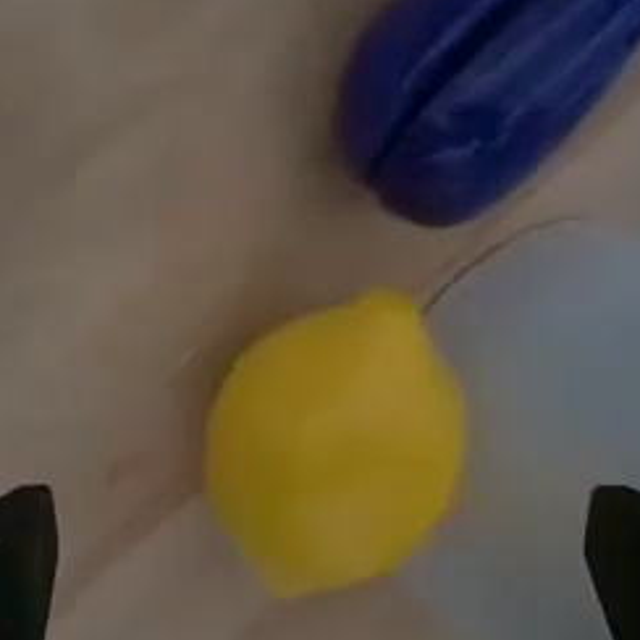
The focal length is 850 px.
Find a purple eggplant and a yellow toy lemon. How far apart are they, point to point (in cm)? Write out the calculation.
Purple eggplant: at (497, 48), depth ≈ 11.6 cm
Yellow toy lemon: at (334, 457), depth ≈ 13.5 cm
Difference in the image plane ≈ 6.1 cm
Depth difference = 13.5 - 11.6 = 1.9 cm
Straight-line distance = √(difference in the image plane² + depth difference²) = √(6.1² + 1.9²) = 6.4 cm
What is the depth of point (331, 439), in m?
0.134
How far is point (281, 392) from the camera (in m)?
0.136
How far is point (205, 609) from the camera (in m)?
0.192
